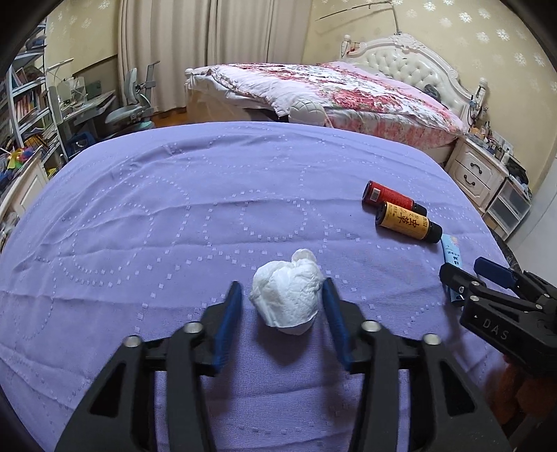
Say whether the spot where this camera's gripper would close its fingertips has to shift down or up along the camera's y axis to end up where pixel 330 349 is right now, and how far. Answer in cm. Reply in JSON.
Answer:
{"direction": "down", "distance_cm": 3.5}

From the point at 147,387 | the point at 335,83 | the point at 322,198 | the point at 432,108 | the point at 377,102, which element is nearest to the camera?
the point at 147,387

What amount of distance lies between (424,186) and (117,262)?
36.6 centimetres

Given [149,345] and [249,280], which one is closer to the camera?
[149,345]

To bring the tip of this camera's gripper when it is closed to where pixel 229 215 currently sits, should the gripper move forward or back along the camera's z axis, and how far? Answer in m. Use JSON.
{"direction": "forward", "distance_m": 0.048}

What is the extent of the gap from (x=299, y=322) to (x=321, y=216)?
0.357ft

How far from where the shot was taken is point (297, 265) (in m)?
0.12

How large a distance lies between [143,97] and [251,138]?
1.97m

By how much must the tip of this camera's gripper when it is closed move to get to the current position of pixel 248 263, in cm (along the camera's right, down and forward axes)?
(-2.3, -1.4, 1.8)

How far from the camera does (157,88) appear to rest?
176.8 centimetres

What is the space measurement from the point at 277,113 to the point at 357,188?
385 mm

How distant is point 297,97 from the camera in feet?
1.60

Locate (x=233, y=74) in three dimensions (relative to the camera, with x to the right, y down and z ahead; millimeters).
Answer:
(-230, -756, 789)

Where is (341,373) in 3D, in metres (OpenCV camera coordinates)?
(0.035, 0.082, 0.102)

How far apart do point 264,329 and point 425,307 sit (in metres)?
0.12

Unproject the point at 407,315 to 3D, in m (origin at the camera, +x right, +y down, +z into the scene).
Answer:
(0.092, 0.060, 0.128)

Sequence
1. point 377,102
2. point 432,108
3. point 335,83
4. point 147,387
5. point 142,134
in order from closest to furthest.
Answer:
point 147,387 < point 142,134 < point 377,102 < point 335,83 < point 432,108

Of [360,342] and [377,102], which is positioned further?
[377,102]

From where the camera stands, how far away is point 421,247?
0.17m

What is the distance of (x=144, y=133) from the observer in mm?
300

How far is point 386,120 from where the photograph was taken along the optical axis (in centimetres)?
65.1

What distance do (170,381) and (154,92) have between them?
2.85 metres

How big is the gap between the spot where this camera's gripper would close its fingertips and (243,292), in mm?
24

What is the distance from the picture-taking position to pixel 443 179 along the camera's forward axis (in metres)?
0.28

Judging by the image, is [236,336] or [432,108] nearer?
[236,336]

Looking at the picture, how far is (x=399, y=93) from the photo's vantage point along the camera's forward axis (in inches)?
48.73

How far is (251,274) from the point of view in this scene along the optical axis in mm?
143
